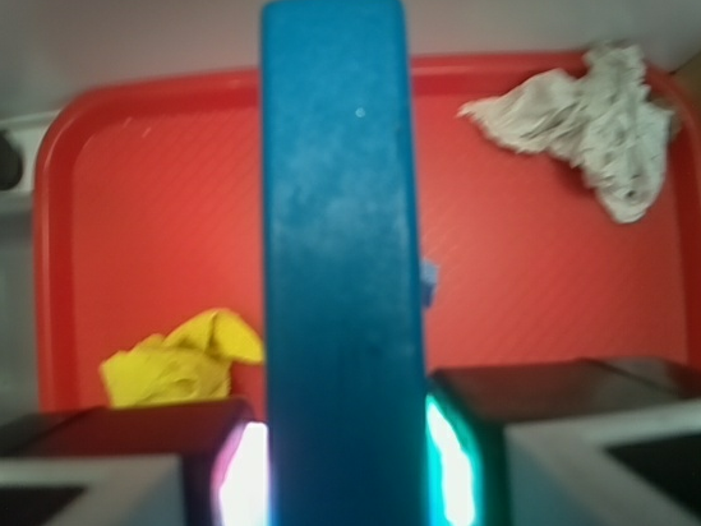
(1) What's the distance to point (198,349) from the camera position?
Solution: 8.8 inches
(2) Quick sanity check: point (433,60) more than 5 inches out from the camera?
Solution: Yes
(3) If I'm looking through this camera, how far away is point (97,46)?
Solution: 9.0 inches
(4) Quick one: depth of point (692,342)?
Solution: 9.4 inches
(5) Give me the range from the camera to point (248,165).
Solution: 10.3 inches
